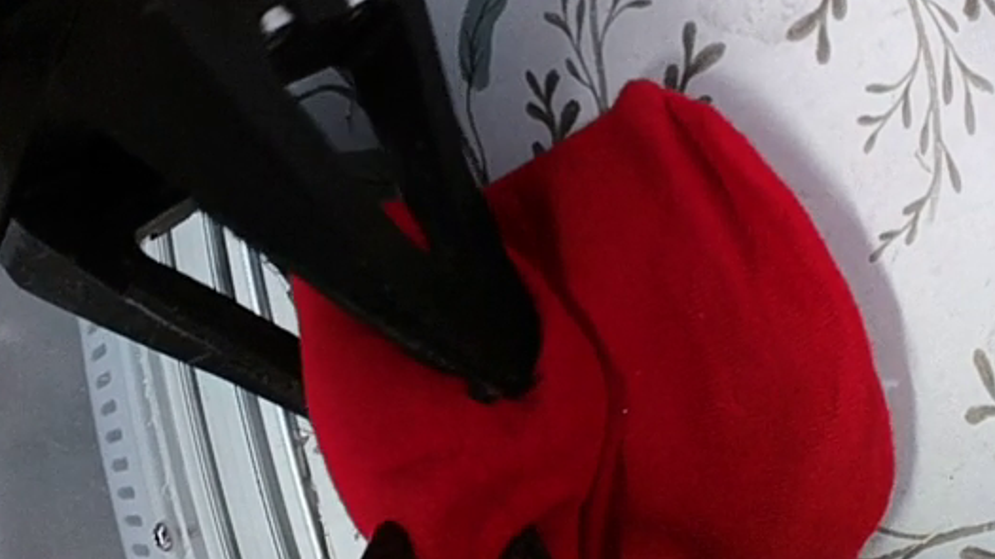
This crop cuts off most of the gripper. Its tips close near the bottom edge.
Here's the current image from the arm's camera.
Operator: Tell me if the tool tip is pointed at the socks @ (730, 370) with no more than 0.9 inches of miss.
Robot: No
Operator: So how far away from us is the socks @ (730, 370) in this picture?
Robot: Approximately 3.3 inches
